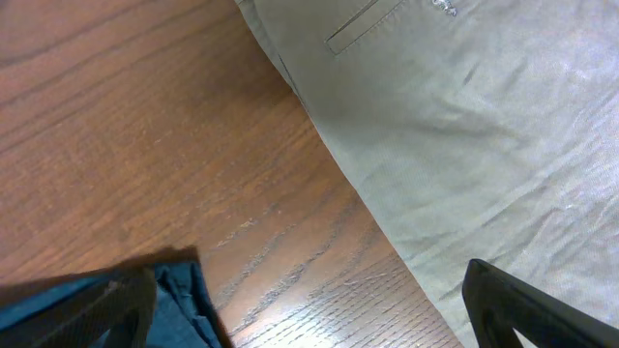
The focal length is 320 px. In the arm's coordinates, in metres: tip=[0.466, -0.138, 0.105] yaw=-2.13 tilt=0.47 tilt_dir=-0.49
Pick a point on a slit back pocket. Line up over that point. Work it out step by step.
Slit back pocket: at (372, 18)
Spot straight below the gripper: (313, 233)
Offset right in the picture ~ 0.037 m
Offset up in the picture ~ 0.132 m
Picture right, in the arm's axes = (cos(yaw), sin(yaw)) = (cos(-2.13), sin(-2.13)) = (-0.531, -0.848)
Picture up, in the arm's axes = (-sin(yaw), cos(yaw)) = (0.848, -0.531)
Move = offset right * picture right + offset up * picture up = 0.037 * (-0.531, -0.848) + 0.132 * (0.848, -0.531) = (0.092, -0.101) m
Target = tip + move = (0.466, -0.138) + (0.092, -0.101) = (0.558, -0.239) m
Length of the move = sqrt(0.092**2 + (-0.101)**2) = 0.137 m
Lined up to begin with (within 0.02 m)? 0.137 >= 0.02, so no
